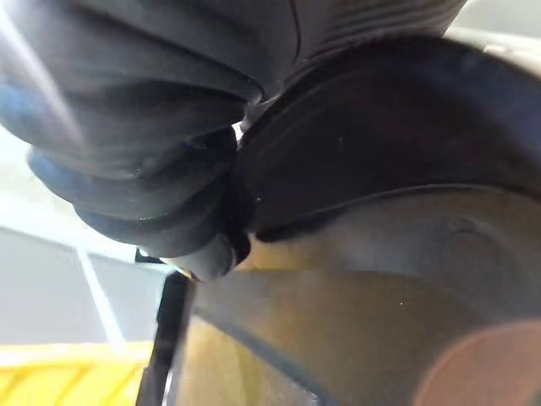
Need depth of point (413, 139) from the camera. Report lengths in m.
Around 0.074 metres.
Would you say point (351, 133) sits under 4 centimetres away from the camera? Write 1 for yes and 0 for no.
0
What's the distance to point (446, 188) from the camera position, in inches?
I'd estimate 2.8 inches.
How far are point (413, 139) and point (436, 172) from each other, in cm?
1.1 centimetres or so.
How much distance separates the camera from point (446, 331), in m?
Its depth is about 0.071 metres.
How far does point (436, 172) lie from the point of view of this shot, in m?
0.072 metres or so.
